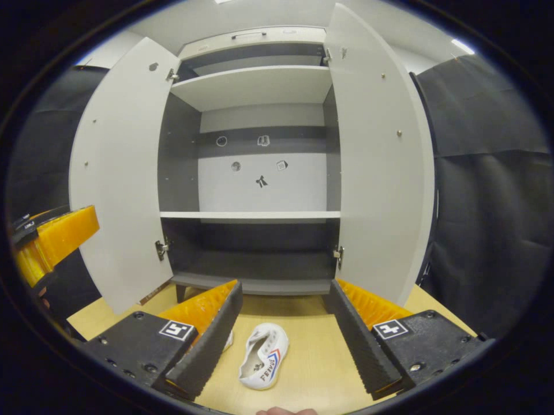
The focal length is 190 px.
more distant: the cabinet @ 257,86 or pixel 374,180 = the cabinet @ 257,86
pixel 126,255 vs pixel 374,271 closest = pixel 374,271
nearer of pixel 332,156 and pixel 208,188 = pixel 332,156
